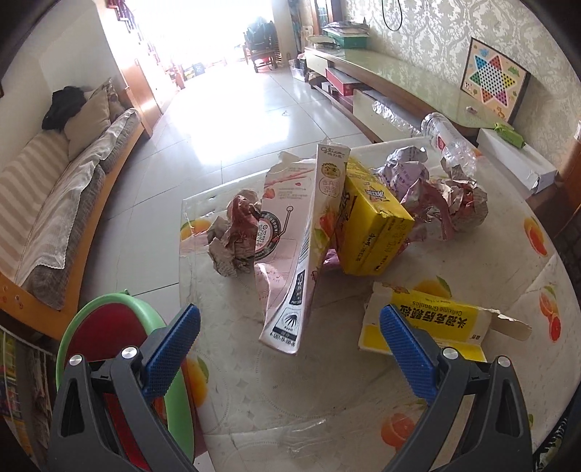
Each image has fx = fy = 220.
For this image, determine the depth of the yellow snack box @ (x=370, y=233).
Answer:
approx. 13.8 centimetres
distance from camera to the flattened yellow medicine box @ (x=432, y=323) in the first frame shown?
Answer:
approx. 14.2 centimetres
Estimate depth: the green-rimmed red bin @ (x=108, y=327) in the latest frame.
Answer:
approx. 21.7 centimetres
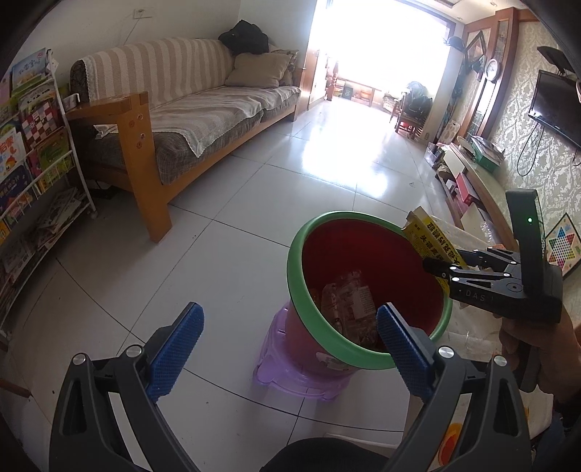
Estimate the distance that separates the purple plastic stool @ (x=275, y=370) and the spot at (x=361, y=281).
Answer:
approx. 29.1 centimetres
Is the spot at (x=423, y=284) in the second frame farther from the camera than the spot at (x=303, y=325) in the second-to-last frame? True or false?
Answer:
true
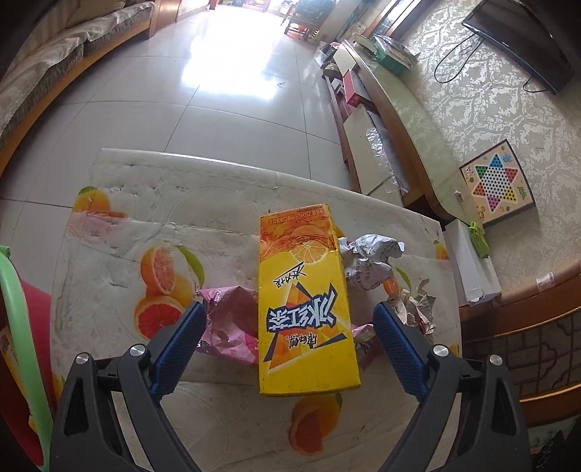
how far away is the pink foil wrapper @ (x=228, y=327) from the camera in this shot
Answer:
approx. 13.6 centimetres
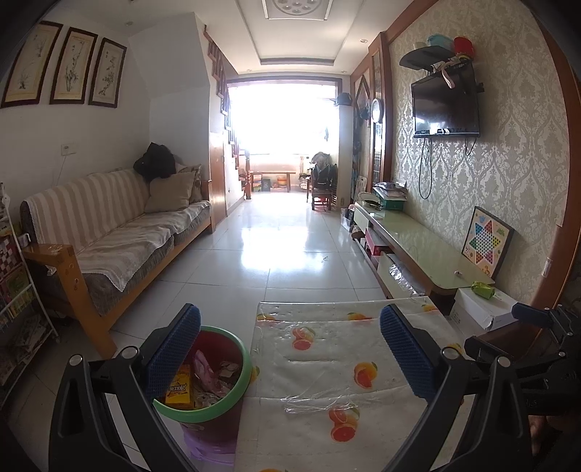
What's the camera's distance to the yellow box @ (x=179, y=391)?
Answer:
approx. 34.8 centimetres
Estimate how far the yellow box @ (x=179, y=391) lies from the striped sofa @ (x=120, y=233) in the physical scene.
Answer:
approx. 144.5 centimetres
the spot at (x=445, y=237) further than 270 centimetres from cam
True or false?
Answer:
false
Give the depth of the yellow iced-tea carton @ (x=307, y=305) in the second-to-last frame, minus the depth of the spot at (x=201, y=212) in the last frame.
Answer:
-188.0 centimetres
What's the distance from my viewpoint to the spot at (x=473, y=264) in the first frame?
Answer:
approx. 18.7 centimetres
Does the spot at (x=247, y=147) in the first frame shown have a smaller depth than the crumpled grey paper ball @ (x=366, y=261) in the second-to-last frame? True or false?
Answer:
false
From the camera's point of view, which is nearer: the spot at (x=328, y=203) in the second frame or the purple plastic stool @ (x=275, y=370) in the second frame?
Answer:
the purple plastic stool @ (x=275, y=370) in the second frame
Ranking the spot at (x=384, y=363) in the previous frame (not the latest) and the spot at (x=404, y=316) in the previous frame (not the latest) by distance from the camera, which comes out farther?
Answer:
the spot at (x=384, y=363) in the previous frame (not the latest)
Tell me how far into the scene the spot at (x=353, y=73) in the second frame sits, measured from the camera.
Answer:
approx. 341.1 centimetres
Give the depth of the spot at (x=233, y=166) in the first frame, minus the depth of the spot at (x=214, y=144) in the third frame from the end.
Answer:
18.0 centimetres
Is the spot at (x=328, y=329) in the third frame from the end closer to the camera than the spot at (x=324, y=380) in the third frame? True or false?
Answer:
false
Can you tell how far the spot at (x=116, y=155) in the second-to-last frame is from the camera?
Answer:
approx. 16.6 centimetres
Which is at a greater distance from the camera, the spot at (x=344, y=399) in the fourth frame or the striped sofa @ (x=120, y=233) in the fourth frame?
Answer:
the striped sofa @ (x=120, y=233) in the fourth frame
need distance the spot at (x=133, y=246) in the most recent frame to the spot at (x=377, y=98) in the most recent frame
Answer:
approx. 258.3 centimetres
